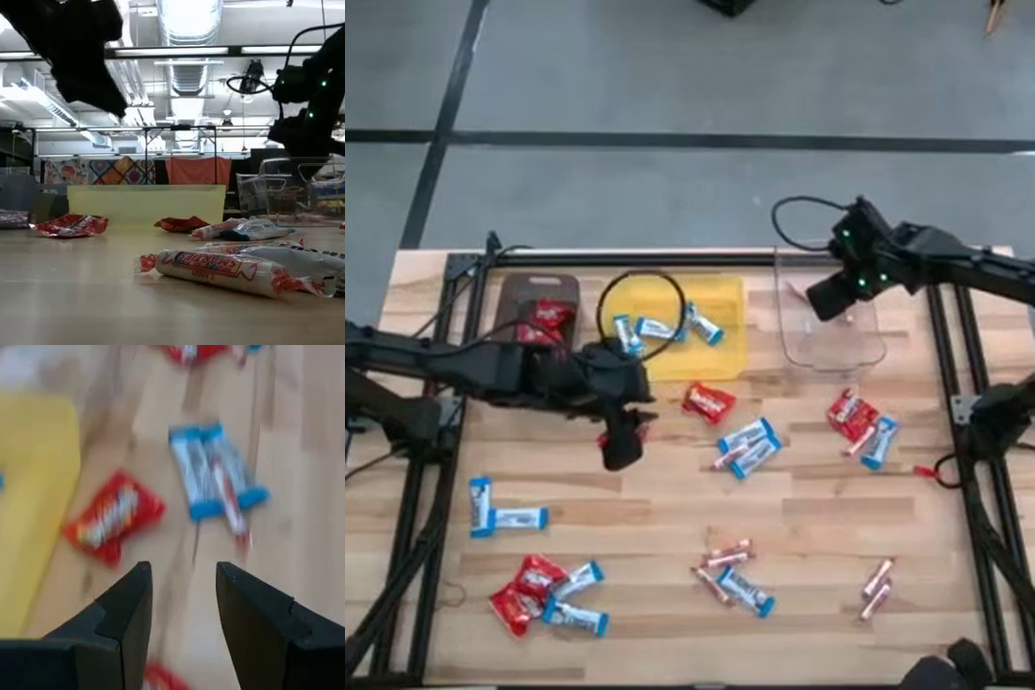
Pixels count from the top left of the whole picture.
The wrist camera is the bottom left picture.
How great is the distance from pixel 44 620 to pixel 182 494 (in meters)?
0.16

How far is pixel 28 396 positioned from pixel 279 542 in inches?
9.76

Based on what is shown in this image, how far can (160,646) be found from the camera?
0.778 feet

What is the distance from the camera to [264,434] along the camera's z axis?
0.33 meters

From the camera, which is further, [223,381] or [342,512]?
[223,381]

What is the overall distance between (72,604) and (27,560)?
5.6 centimetres

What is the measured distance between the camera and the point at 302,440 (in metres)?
0.33

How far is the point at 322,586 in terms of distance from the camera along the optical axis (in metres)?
0.27

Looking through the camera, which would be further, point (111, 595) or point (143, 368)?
point (143, 368)

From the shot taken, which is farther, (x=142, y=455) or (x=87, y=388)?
(x=87, y=388)

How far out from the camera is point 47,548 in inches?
10.33

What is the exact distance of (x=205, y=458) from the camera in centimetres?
29.6

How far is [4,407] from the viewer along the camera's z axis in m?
0.27

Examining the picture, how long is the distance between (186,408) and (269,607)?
0.987 feet

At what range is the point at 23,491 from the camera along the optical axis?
11.18 inches

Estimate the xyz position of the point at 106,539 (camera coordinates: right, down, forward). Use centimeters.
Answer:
(-5.5, 1.8, 25.3)

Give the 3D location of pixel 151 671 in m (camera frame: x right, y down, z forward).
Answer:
(-0.015, 0.112, 0.225)

